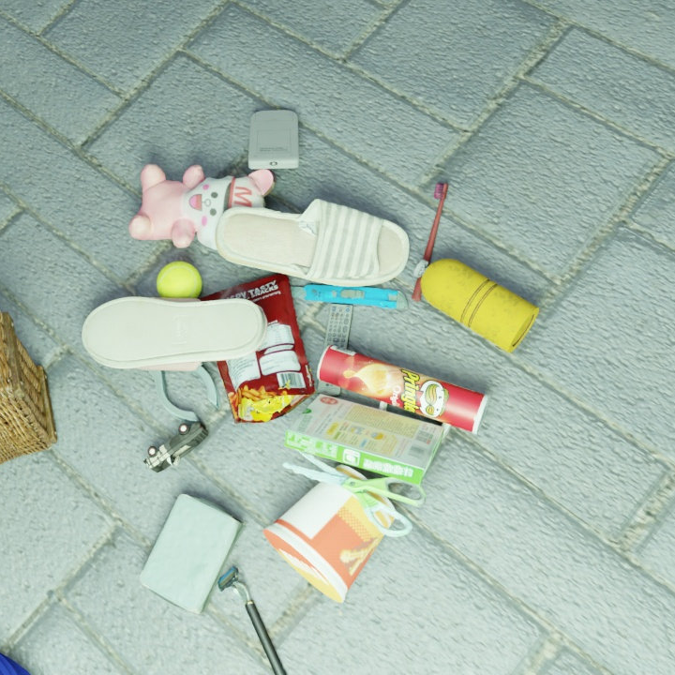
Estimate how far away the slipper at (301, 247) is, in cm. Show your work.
Edges: (219, 218), (407, 262)
Physical size across the view ~ 26.8 cm
Size in pixels = sqrt((407 - 219)**2 + (262 - 218)**2) = 193 px
Focal length ~ 860 px
Depth = focal length * physical size / size in pixels = 860 * 26.8 / 193 = 119.4 cm
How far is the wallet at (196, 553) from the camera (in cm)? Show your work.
Edges: (213, 505), (167, 601)
Physical size across the view ~ 13.5 cm
Size in pixels = sqrt((213 - 167)**2 + (601 - 505)**2) = 106 px
Depth = focal length * physical size / size in pixels = 860 * 13.5 / 106 = 109.5 cm
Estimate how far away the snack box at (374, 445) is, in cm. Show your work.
Edges: (296, 418), (435, 456)
Physical size across the view ~ 17.5 cm
Size in pixels = sqrt((435 - 296)**2 + (456 - 418)**2) = 144 px
Depth = focal length * physical size / size in pixels = 860 * 17.5 / 144 = 104.5 cm
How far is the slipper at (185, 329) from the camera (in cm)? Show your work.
Edges: (81, 331), (264, 336)
Physical size across the view ~ 25.3 cm
Size in pixels = sqrt((264 - 81)**2 + (336 - 331)**2) = 183 px
Depth = focal length * physical size / size in pixels = 860 * 25.3 / 183 = 118.9 cm
